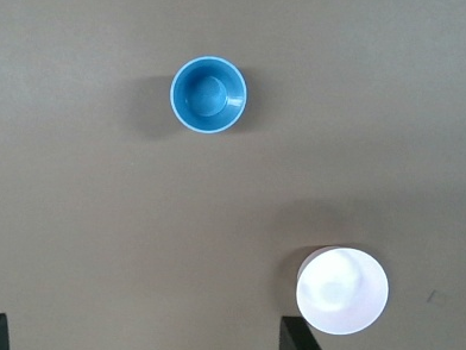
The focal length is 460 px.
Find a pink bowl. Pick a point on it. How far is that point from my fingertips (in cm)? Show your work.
Where the fingertips would meet: pixel (143, 343), depth ≈ 16.4 cm
Pink bowl: pixel (341, 289), depth ≈ 62.9 cm
Ahead = object depth - fingertip depth = 62.9 - 16.4 = 46.5 cm
Right of the fingertips ≈ 24.2 cm
Down from the fingertips ≈ 10.3 cm
Distance = √(ahead² + right² + down²) = √(46.5² + 24.2² + 10.3²) = 53.4 cm
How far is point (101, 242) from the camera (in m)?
0.641
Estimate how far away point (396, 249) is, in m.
0.630
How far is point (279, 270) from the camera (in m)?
0.639
